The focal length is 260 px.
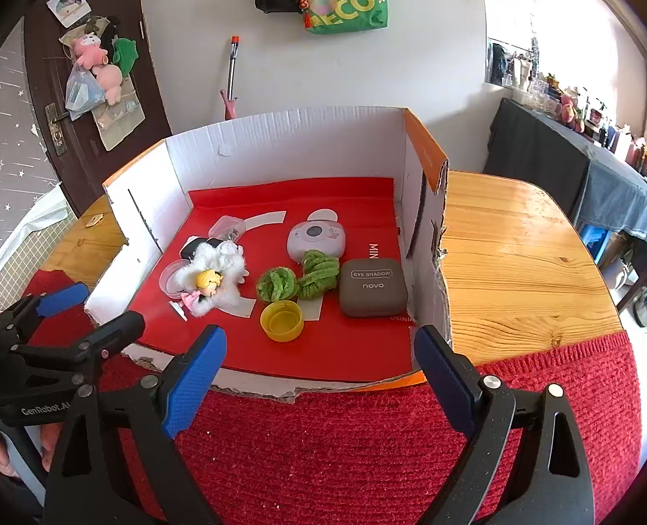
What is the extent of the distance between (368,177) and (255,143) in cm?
12.8

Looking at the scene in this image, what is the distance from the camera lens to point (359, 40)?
776mm

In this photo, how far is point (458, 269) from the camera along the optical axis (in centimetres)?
21.1

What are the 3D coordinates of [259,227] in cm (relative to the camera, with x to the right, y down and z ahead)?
(-7.0, -3.8, 27.0)

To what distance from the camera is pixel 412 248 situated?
0.21 meters

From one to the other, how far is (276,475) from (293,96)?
1314mm

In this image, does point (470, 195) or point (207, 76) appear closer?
point (470, 195)

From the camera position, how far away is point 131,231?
0.689 ft

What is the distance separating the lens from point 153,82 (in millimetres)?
972

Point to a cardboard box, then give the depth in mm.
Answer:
(279, 151), 252 mm

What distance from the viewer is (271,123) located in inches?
9.14

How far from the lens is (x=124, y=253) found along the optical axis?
0.20m

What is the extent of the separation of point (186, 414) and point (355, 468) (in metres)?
0.10

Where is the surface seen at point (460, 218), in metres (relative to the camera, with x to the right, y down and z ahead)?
(0.157, -0.049, 0.260)

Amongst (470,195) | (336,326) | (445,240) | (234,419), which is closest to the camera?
(234,419)

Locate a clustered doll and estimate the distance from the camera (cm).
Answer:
(209, 284), 18.5 cm

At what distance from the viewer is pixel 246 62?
3.010ft

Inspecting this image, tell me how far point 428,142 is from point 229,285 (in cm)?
17.9

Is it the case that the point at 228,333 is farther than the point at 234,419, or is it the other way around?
the point at 228,333

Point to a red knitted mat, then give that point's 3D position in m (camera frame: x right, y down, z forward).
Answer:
(362,449), at (0.023, 0.109, 0.119)
